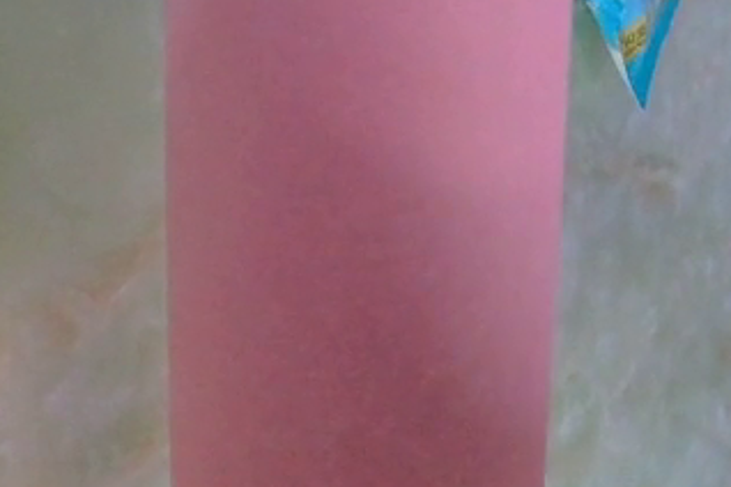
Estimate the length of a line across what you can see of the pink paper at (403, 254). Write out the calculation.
Physical size: about 2.9 cm
Edge pixels: (171, 254), (557, 254)
Apparent size = 557 - 171 = 386 px
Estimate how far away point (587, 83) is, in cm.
33.0
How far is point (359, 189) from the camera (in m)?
0.061
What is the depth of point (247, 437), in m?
0.066
